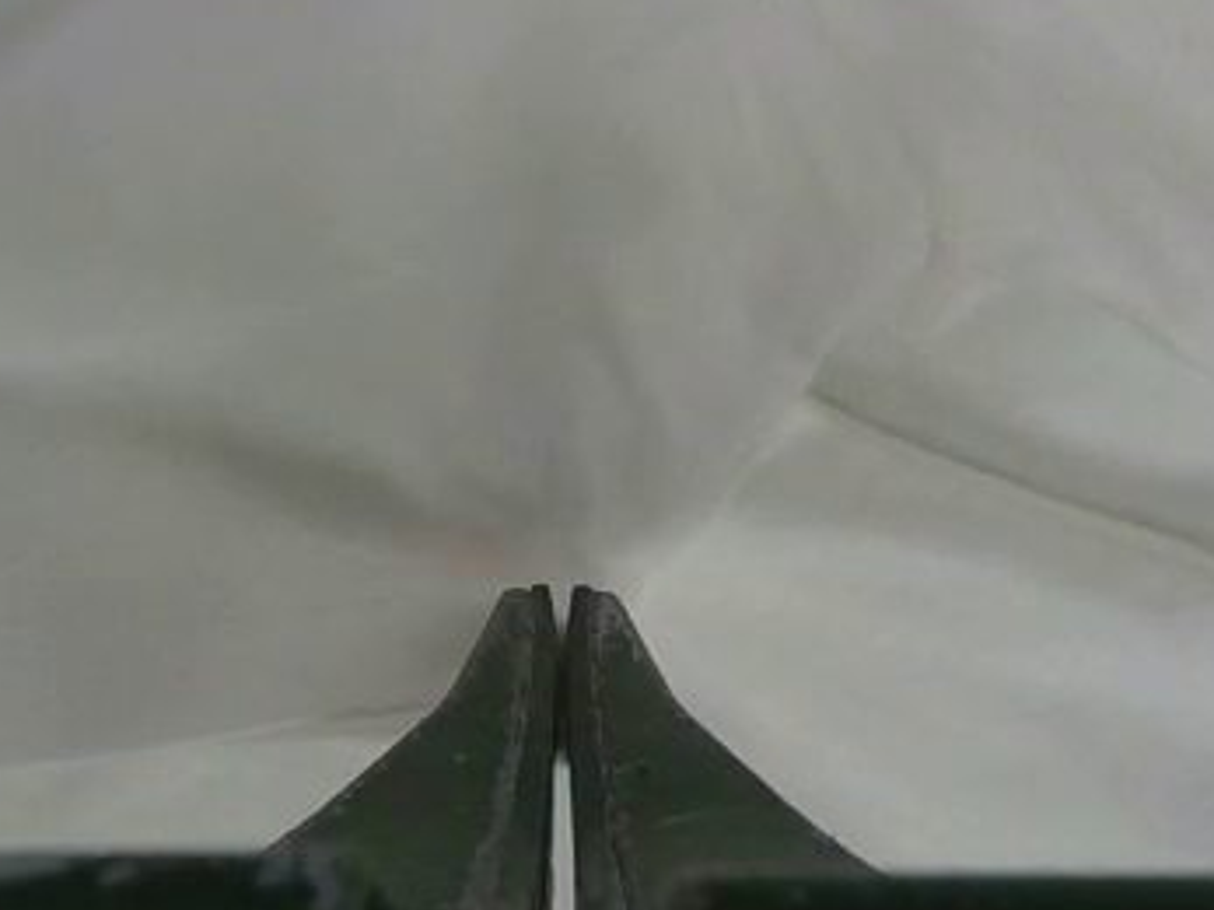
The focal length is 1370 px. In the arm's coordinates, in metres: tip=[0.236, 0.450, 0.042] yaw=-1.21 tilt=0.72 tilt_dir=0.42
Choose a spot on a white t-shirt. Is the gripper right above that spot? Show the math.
White t-shirt: at (145, 152)
Where the gripper would land: (573, 595)
Offset right in the picture ≈ -0.047 m
Offset up in the picture ≈ 0.052 m
Picture right, in the arm's axes = (cos(yaw), sin(yaw)) = (cos(-1.21), sin(-1.21)) = (0.353, -0.936)
Picture up, in the arm's axes = (-sin(yaw), cos(yaw)) = (0.936, 0.353)
Move = offset right · picture right + offset up · picture up = -0.047 · (0.353, -0.936) + 0.052 · (0.936, 0.353) = (0.032, 0.062) m
New position = tip + move = (0.236, 0.450) + (0.032, 0.062) = (0.268, 0.512) m
Distance to move = √(0.032² + 0.062²) = 0.070 m
Lined up (within 0.02 m)? 0.070 ≥ 0.02, so no
